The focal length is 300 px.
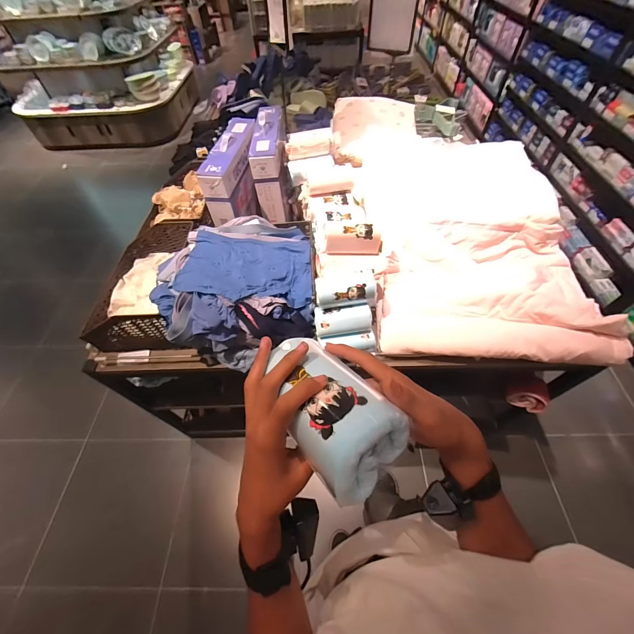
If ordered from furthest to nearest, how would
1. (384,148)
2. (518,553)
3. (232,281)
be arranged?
1. (384,148)
2. (232,281)
3. (518,553)

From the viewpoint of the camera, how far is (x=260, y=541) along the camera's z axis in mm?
285

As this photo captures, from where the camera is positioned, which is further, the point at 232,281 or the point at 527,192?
the point at 527,192

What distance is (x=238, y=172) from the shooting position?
978mm

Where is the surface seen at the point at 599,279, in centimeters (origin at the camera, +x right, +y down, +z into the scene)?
(168.3, -22.4, 176.8)

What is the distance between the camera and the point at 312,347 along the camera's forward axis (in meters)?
0.338

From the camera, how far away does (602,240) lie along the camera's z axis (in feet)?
6.007

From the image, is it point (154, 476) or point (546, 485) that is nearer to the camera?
point (546, 485)

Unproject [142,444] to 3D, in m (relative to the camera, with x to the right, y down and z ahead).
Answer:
(-0.962, 0.706, 1.636)

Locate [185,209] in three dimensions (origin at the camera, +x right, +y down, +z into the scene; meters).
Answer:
(-0.488, -0.398, 1.098)

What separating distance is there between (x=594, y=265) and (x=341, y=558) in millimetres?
2296

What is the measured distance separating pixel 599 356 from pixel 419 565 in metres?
0.754

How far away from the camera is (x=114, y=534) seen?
4.810ft

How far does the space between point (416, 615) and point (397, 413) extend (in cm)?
20.3

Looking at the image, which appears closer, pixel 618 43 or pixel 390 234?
pixel 390 234

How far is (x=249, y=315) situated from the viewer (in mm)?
800

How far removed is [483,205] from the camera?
3.659 ft

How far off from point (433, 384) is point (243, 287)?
0.901 metres

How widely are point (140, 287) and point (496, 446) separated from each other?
183.2 centimetres

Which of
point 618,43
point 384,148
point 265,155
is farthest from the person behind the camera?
point 618,43

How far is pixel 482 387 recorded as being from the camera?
1162mm

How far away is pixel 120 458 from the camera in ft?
5.259

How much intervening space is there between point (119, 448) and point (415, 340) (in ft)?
5.528
